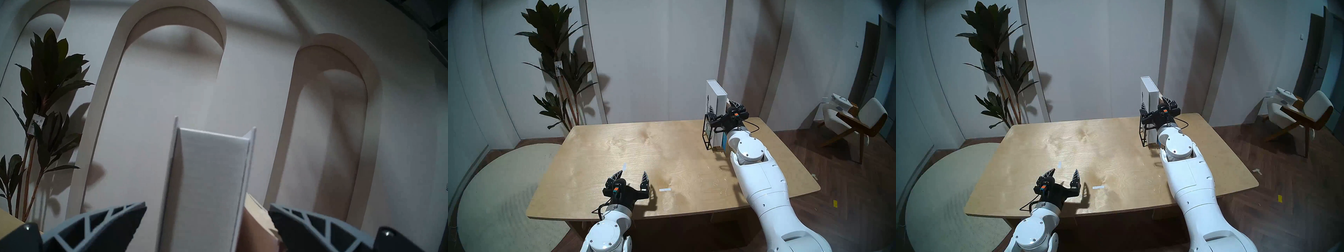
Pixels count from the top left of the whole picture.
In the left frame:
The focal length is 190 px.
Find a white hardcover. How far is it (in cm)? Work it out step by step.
Location: (204, 201)
Edges: (158, 230), (237, 242)
Size in pixels = sqrt((237 - 158)^2 + (242 - 230)^2) = 80 px
Actual size ≈ 4.0 cm
Depth = focal length * actual size / size in pixels = 190 * 4.0 / 80 = 9.5 cm
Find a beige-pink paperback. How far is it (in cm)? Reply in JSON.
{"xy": [260, 228], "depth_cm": 12.9}
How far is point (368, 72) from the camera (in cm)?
136.5
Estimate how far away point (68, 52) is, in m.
1.225
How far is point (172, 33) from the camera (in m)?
1.439
